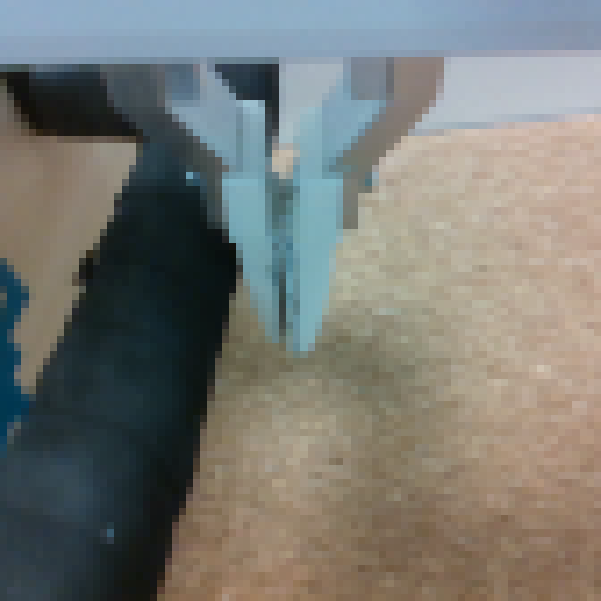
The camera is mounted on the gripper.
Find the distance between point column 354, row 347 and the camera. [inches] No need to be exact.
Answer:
About 13 inches
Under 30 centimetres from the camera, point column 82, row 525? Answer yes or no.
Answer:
Yes
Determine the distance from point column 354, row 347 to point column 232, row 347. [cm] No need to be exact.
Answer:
About 5 centimetres
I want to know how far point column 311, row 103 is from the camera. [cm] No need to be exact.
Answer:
About 39 centimetres
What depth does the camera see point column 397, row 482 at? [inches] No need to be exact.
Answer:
About 11 inches
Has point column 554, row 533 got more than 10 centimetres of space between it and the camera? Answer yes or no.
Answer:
Yes
